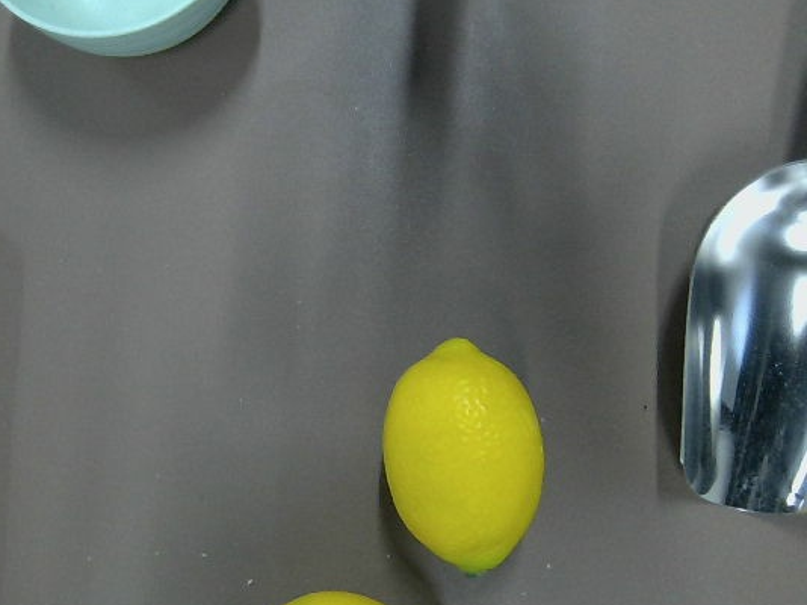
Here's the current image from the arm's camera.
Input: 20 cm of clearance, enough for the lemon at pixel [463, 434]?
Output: Yes.
